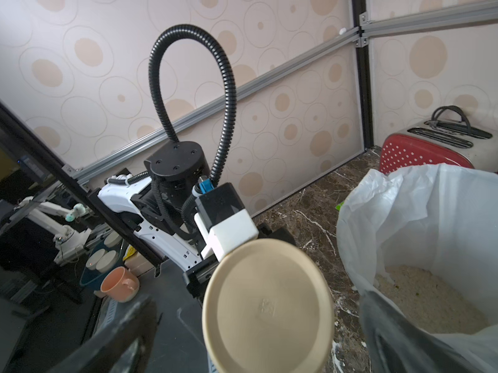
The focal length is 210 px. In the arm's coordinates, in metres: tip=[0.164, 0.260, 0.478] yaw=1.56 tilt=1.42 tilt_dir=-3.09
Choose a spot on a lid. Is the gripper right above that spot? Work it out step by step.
Lid: at (268, 307)
Where the gripper would land: (284, 340)
Error right in the picture ≈ -0.006 m
Error up in the picture ≈ 0.014 m
Picture right, in the arm's axes = (cos(yaw), sin(yaw)) = (cos(1.56), sin(1.56)) = (0.011, 1.000)
Picture up, in the arm's axes = (-sin(yaw), cos(yaw)) = (-1.000, 0.011)
Move = error right × picture right + error up × picture up = -0.006 × (0.011, 1.000) + 0.014 × (-1.000, 0.011) = (-0.014, -0.006) m
New position = tip + move = (0.164, 0.260) + (-0.014, -0.006) = (0.150, 0.254) m
Length of the move = √((-0.014)² + (-0.006)²) = 0.015 m
Lined up (within 0.02 m)? 0.015 < 0.02, so yes
